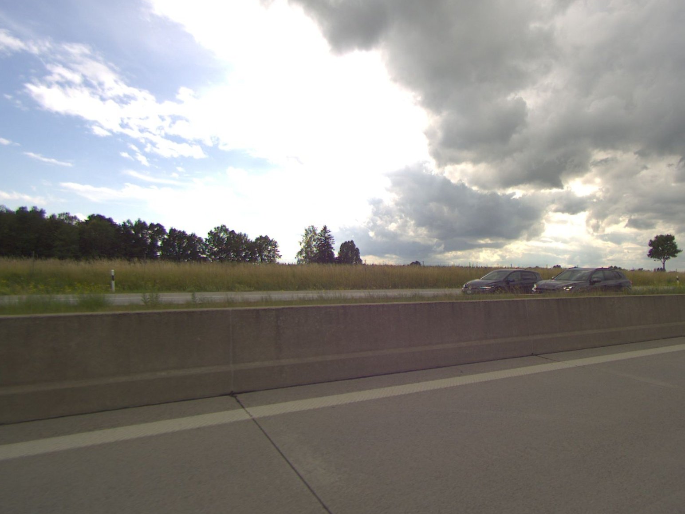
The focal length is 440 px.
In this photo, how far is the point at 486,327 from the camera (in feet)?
22.3

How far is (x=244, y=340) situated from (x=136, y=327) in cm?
112

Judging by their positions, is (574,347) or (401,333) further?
(574,347)

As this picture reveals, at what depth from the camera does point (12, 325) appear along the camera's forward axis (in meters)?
4.23

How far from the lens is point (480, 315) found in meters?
6.84

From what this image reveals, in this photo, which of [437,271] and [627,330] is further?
[437,271]

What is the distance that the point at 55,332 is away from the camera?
14.4ft

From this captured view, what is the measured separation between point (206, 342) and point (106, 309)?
1289 mm

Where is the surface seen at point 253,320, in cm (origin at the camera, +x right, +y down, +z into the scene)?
(-103, 71, 517)

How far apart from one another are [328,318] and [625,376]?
3966 mm

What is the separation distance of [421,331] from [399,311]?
18.9 inches

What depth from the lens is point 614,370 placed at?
5.80 meters

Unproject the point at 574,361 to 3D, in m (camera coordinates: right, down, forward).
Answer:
(3.50, 1.52, 6.32)

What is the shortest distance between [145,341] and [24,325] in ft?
3.35

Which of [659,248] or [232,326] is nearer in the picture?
[232,326]

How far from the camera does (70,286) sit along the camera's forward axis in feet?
19.5

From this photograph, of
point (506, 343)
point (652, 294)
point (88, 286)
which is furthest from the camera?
point (652, 294)

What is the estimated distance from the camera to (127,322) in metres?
4.65

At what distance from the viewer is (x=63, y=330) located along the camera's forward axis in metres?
4.42

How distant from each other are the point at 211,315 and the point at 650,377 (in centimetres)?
557

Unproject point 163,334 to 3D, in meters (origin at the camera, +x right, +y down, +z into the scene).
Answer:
(-1.89, 0.80, 4.80)

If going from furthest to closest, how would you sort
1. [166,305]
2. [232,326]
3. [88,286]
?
[88,286] > [166,305] > [232,326]

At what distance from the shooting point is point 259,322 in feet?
17.3
